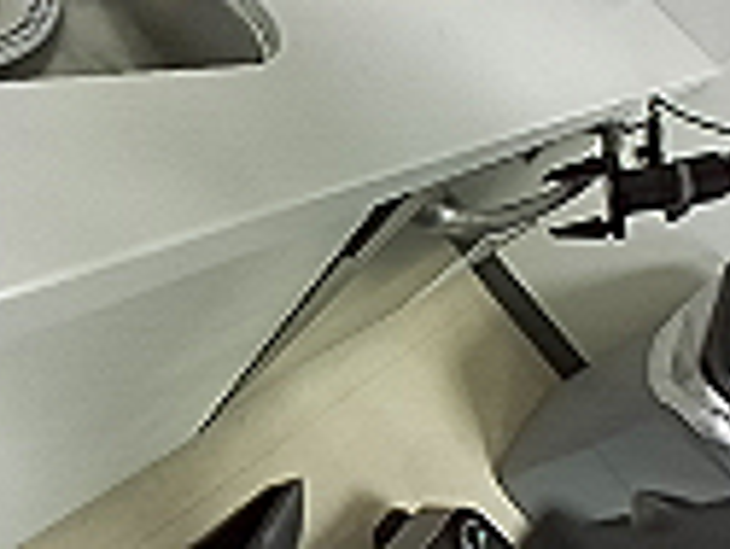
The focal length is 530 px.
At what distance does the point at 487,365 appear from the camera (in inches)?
64.09

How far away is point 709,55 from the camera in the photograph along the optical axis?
116.1cm

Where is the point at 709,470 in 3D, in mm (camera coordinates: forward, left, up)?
(957, -634, -361)

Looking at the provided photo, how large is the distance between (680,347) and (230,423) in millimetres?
931

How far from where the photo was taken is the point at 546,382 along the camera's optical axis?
1.71 meters

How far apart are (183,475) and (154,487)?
5.5cm

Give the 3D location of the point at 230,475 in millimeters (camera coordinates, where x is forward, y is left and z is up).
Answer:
(1068, 268, -404)

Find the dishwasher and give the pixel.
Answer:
(388, 236)

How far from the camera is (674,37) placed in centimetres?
110.1

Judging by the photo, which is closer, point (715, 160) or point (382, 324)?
point (715, 160)

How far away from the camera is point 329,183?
32.4 cm

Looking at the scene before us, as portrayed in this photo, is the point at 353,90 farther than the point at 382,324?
No

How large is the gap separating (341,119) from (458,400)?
124.0cm

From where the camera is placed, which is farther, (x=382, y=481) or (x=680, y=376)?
(x=382, y=481)

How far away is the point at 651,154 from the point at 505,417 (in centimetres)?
100.2

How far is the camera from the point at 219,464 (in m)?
1.07

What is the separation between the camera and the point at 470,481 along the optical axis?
1346 millimetres

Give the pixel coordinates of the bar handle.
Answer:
(499,219)

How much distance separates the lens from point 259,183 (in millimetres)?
293
